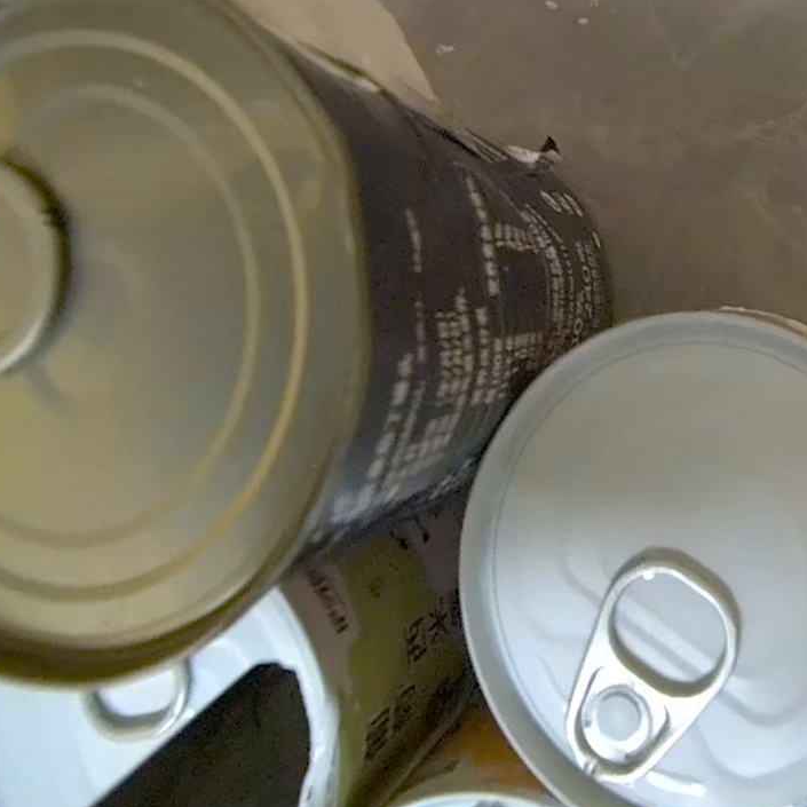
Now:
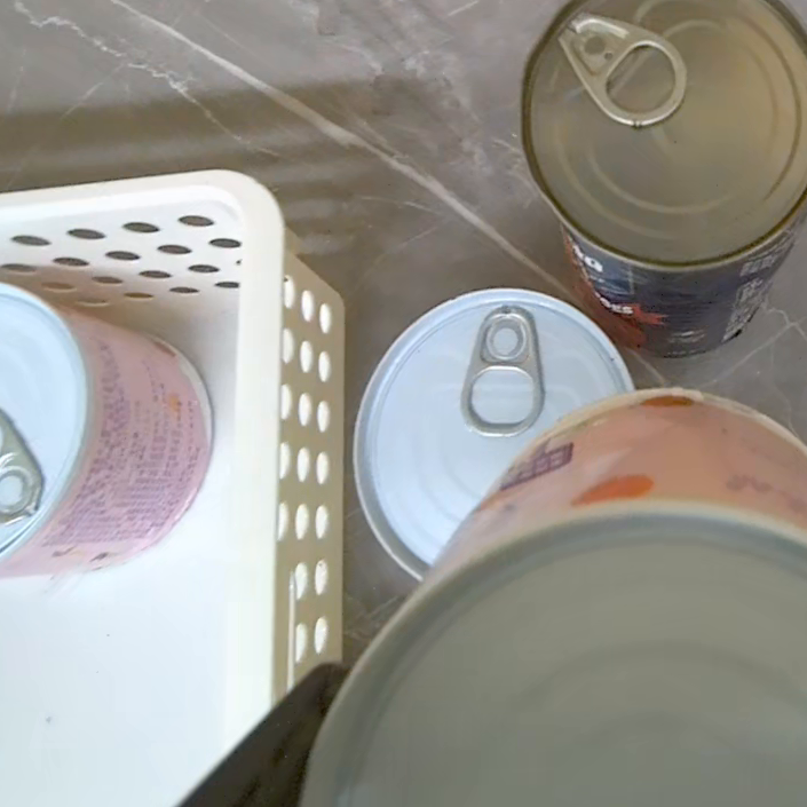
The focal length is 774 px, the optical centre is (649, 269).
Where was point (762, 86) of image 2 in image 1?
[176, 151]
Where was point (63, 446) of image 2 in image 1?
out of view
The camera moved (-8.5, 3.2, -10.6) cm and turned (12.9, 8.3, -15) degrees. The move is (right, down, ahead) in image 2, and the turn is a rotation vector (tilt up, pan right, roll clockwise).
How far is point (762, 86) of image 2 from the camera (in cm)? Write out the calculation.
Same point in image 1: (176, 151)
Lens distortion: small, but non-square pixels can throw off triangulation
Depth by eye ≈ 18.0 cm
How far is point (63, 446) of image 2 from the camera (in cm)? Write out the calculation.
Same point in image 1: out of view, so can't triangulate
Depth by eye ≈ 20.4 cm
